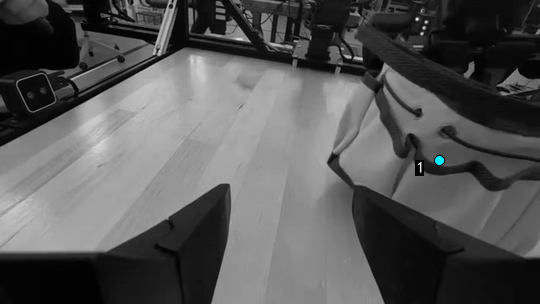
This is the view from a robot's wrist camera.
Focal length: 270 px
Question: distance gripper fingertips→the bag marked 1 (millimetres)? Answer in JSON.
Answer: {"answer_mm": 135}

